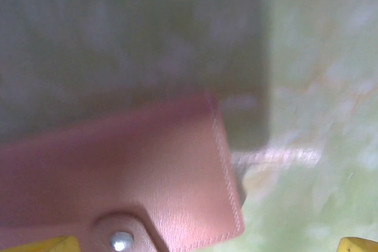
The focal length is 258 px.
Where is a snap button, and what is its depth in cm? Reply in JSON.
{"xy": [121, 241], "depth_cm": 11.1}
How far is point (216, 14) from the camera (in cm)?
10.0
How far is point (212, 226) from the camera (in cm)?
11.8
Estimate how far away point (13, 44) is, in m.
0.094
